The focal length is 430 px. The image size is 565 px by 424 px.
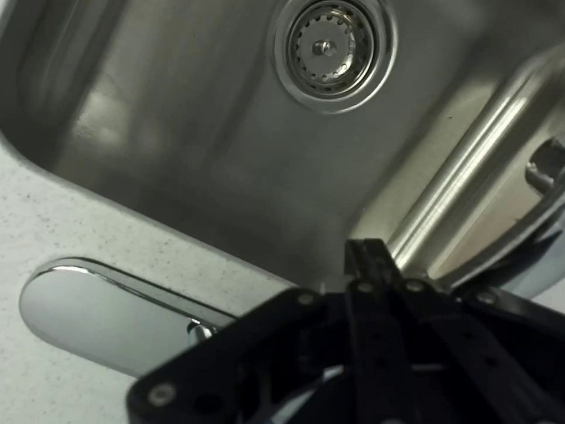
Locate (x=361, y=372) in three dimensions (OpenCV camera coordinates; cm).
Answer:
(1.6, 3.2, 8.5)

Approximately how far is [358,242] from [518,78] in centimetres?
35.0

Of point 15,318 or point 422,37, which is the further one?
point 422,37

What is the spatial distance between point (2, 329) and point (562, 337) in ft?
0.93

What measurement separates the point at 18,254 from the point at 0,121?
0.07m

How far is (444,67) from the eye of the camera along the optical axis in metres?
0.41

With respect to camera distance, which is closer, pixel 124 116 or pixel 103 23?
pixel 103 23

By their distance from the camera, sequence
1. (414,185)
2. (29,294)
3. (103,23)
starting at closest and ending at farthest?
1. (29,294)
2. (103,23)
3. (414,185)

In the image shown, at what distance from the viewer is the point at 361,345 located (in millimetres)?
94

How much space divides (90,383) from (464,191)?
0.37 metres

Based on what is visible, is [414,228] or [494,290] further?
[414,228]

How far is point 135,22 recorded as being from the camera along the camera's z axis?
34.7 centimetres

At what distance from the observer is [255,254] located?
41.1cm

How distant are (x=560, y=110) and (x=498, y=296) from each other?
363 millimetres

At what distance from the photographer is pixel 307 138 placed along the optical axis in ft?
1.38

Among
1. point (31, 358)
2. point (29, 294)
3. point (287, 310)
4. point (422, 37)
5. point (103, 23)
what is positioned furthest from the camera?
point (422, 37)

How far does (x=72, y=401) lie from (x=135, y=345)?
0.221 ft

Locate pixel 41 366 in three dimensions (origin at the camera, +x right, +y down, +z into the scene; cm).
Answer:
(-15.2, 9.7, 27.2)

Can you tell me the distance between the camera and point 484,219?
1.386 ft

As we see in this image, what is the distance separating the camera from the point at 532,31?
0.39 metres

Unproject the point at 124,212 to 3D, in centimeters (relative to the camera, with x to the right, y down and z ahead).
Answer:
(-9.0, 0.1, 24.6)

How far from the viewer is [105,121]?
36.9 cm

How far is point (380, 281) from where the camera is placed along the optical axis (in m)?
0.13
